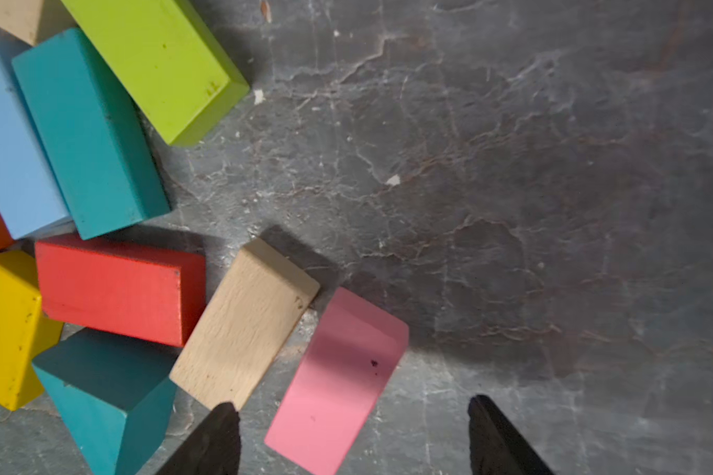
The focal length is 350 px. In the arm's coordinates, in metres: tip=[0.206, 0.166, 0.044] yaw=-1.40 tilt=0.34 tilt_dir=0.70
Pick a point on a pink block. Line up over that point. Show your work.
Pink block: at (357, 347)
Going straight down, the gripper lands at: (364, 385)
Error right in the picture ≈ -0.003 m
Error up in the picture ≈ 0.013 m
Picture right, in the arm's axes = (cos(yaw), sin(yaw)) = (cos(-1.40), sin(-1.40)) = (0.170, -0.985)
Picture up, in the arm's axes = (-sin(yaw), cos(yaw)) = (0.985, 0.170)
Move = error right × picture right + error up × picture up = -0.003 × (0.170, -0.985) + 0.013 × (0.985, 0.170) = (0.012, 0.005) m
New position = tip + move = (0.206, 0.166) + (0.012, 0.005) = (0.218, 0.171) m
Length of the move = √(0.012² + 0.005²) = 0.013 m
Lined up to begin with (within 0.02 m)? 0.013 < 0.02, so yes
